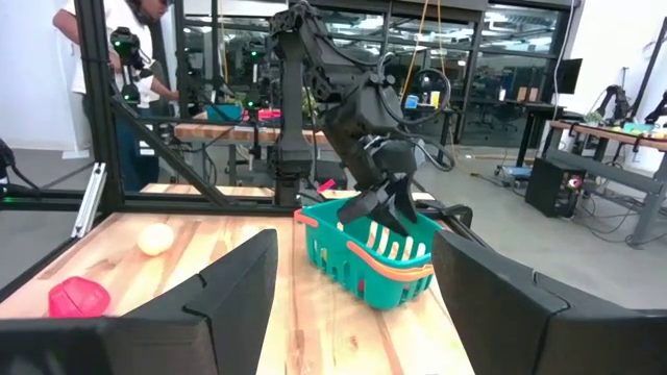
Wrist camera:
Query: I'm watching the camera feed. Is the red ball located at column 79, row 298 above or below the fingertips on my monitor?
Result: below
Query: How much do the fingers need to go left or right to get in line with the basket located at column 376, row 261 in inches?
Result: right by 1.7 in
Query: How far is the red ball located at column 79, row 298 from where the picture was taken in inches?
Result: approx. 15.0 in
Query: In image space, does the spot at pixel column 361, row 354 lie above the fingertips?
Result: no
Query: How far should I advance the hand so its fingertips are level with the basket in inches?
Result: approx. 10.7 in
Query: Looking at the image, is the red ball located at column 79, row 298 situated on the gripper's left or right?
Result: left
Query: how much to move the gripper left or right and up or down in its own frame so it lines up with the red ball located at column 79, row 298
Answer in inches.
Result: left by 11.9 in, down by 7.8 in
